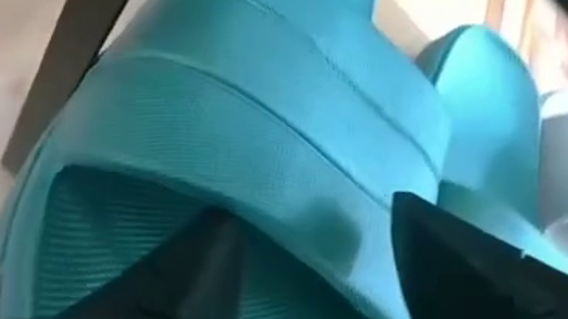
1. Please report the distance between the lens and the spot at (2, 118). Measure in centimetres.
It's roughly 19.2 centimetres from the lens.
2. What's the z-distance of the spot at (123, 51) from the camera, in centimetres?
Looks like 10.7 centimetres.
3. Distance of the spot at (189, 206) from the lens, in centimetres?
The spot at (189, 206) sits about 11.3 centimetres away.
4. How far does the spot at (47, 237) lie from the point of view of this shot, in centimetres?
The spot at (47, 237) sits about 10.2 centimetres away.
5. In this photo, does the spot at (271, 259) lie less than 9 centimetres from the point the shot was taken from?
no
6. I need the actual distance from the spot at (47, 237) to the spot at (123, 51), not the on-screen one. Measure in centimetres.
About 4.1 centimetres apart.
